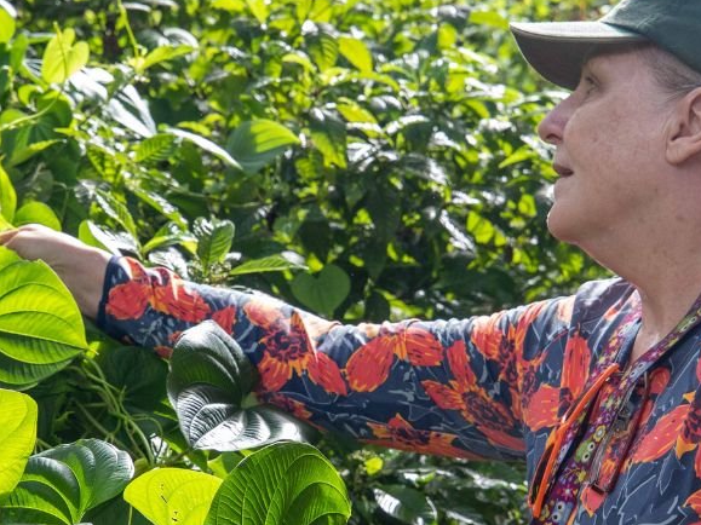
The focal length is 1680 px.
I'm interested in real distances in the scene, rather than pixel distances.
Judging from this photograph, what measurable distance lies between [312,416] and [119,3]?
35.6 inches

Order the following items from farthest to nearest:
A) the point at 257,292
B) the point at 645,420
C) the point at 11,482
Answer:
the point at 257,292
the point at 645,420
the point at 11,482

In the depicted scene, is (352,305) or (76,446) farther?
(352,305)

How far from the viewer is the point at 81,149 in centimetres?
202

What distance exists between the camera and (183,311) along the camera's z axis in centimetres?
192

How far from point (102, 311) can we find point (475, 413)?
490 mm

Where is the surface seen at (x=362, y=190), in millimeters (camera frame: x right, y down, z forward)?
(16, -98, 2319)

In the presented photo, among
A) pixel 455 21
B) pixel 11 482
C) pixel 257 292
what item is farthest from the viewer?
pixel 455 21

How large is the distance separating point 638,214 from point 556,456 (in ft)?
0.92

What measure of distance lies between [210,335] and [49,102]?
368 mm

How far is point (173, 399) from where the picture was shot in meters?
1.71

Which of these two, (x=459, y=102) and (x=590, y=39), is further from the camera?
(x=459, y=102)

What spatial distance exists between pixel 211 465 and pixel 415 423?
46 centimetres

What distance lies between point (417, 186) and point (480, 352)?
388 mm

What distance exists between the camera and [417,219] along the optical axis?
2.34m

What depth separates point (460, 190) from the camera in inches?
98.0

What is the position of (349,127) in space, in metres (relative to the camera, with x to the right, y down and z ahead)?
(0.00, -0.19, 2.38)

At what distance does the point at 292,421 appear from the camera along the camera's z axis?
6.11 ft

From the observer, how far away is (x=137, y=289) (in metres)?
1.89

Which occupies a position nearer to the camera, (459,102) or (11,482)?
(11,482)

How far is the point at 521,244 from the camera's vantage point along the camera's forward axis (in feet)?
8.52

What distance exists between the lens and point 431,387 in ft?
6.76

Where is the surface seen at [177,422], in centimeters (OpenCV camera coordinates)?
(-19, 17, 179)
